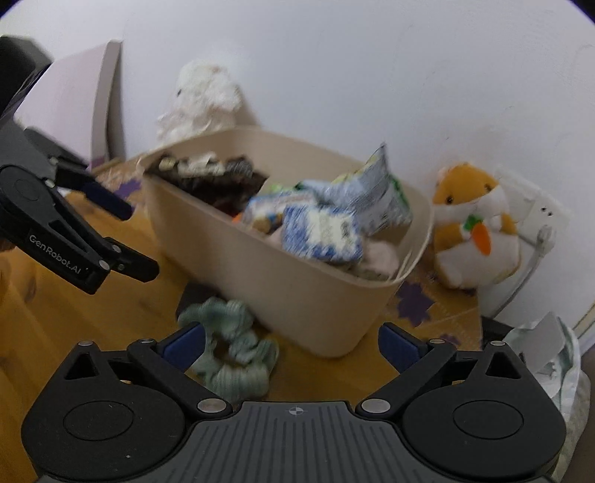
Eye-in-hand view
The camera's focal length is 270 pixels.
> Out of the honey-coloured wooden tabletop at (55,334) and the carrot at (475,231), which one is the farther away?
the carrot
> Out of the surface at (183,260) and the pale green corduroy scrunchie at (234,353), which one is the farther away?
the surface at (183,260)
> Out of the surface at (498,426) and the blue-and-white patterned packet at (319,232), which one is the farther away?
the blue-and-white patterned packet at (319,232)
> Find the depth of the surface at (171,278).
~11.4 inches
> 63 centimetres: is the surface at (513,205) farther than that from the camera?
no
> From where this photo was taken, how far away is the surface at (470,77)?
~10.1 inches
